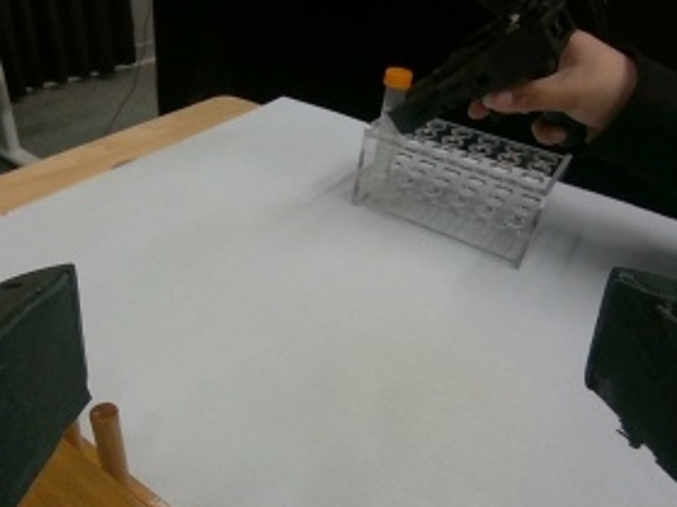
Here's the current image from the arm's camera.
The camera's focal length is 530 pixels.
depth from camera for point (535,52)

0.378 meters

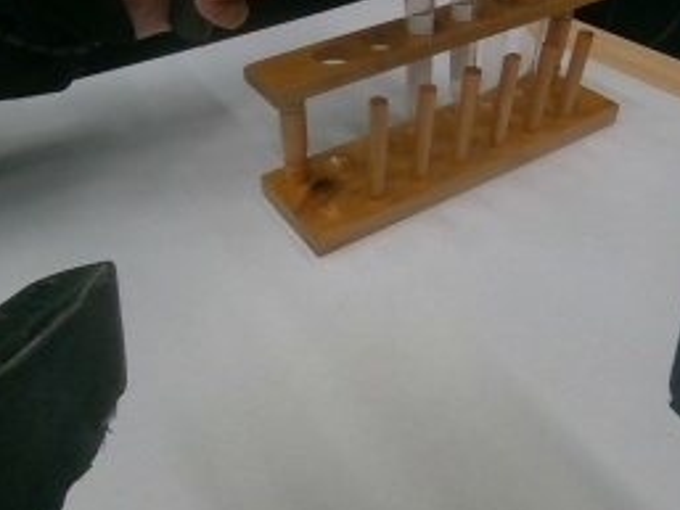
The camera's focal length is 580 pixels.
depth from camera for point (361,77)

0.294 meters

